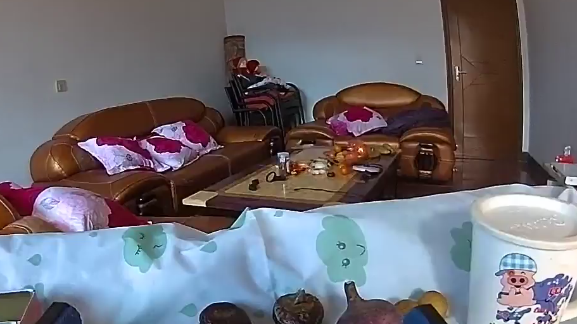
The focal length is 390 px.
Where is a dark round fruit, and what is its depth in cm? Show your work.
Location: (227, 323)
Edge pixels: (199, 323), (251, 323)
Apparent size = 251 - 199 = 52 px
Real size ≈ 3.9 cm
Distance from the camera = focal length × real size / apparent size = 390 × 3.9 / 52 = 29.2 cm
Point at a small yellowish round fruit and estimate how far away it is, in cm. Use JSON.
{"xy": [431, 294], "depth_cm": 27.0}
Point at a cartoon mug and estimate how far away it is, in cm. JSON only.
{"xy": [532, 245], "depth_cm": 17.9}
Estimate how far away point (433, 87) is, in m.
3.762
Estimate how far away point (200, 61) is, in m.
4.195
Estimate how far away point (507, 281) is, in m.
0.199
